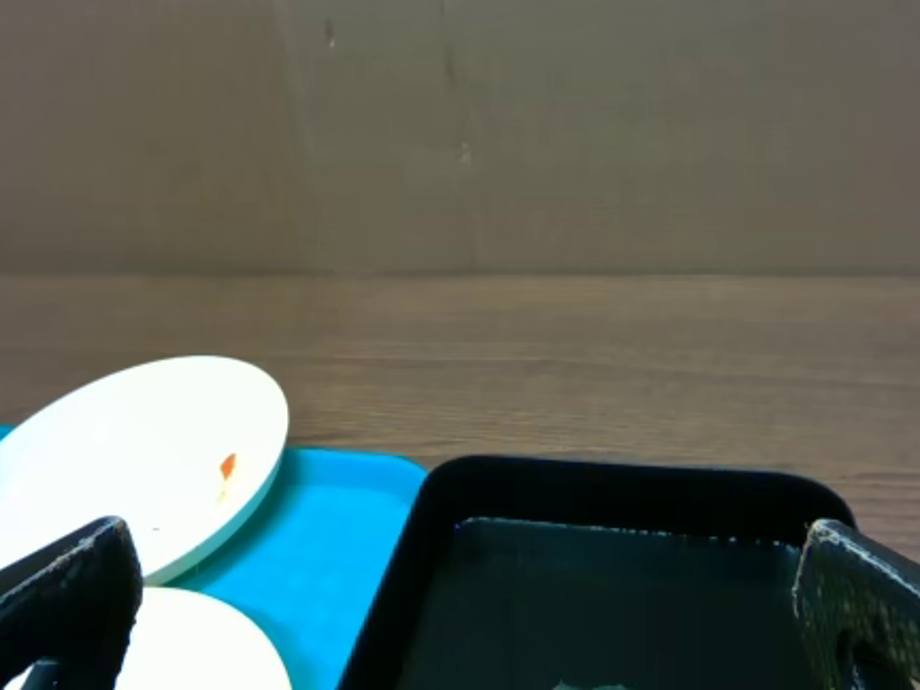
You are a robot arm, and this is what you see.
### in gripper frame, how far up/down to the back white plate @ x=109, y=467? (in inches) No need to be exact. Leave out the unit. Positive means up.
-8

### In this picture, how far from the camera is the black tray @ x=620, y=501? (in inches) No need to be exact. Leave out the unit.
13

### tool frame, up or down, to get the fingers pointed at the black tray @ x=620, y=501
down

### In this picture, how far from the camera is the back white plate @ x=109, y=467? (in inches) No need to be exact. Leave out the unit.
16

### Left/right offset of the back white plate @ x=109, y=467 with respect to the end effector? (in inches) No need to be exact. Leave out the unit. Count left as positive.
+9

